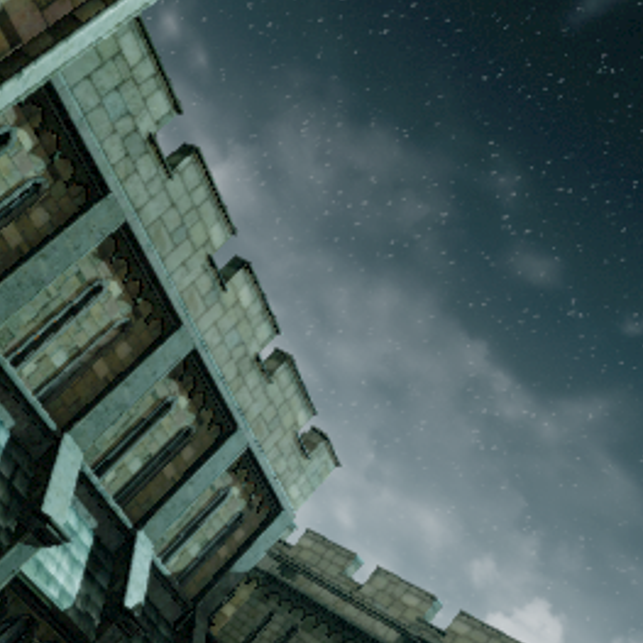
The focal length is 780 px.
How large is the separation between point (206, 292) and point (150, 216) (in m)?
2.18

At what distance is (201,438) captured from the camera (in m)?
17.7

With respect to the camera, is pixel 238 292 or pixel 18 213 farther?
pixel 238 292

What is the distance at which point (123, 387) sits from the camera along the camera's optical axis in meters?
15.5

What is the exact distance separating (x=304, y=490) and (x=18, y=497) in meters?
8.80

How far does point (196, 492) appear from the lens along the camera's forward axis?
17.6 metres

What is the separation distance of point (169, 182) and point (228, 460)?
6.58 meters

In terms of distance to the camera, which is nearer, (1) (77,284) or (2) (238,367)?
(1) (77,284)

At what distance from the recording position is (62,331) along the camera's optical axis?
570 inches

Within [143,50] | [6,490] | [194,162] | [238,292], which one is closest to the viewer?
[6,490]

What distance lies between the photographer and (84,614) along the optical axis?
14488mm

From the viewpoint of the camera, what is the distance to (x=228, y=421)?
59.4 feet

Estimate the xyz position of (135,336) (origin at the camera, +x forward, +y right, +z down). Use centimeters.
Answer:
(1581, -386, 36)

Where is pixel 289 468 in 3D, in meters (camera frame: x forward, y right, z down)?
(19.93, -0.88, 3.87)

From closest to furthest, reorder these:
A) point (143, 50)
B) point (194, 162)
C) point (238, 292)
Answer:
point (143, 50)
point (194, 162)
point (238, 292)

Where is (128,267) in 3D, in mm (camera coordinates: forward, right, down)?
(15374, -3860, -987)

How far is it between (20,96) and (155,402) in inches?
295

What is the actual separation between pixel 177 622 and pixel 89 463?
5.33m

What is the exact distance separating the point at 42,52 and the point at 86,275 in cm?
493

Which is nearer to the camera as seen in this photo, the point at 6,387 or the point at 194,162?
the point at 6,387

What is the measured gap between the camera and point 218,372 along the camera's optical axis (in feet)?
57.1

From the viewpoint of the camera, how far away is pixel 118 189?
14.6 m

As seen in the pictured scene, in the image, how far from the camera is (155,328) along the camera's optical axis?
16.1m
